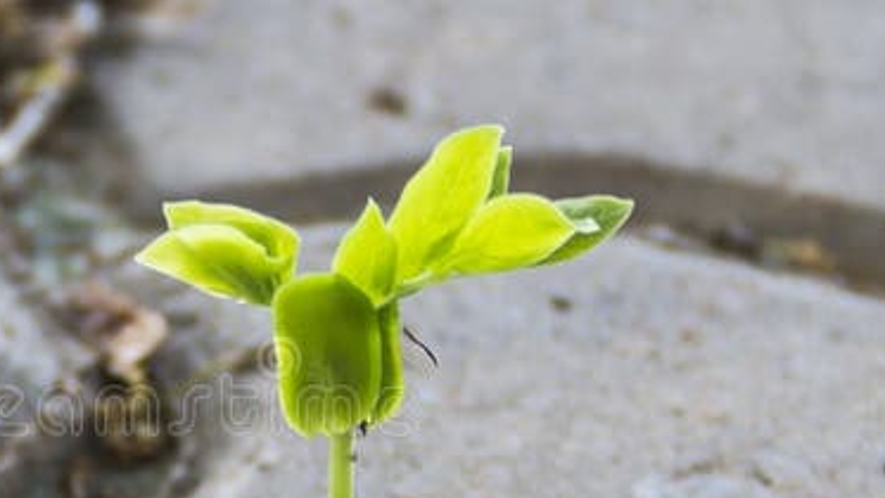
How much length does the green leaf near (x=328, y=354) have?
1.7 cm
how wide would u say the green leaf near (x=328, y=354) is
1.1 cm
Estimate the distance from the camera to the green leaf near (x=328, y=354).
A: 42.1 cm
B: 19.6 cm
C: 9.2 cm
A
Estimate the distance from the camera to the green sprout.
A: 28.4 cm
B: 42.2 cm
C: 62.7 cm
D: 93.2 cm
B
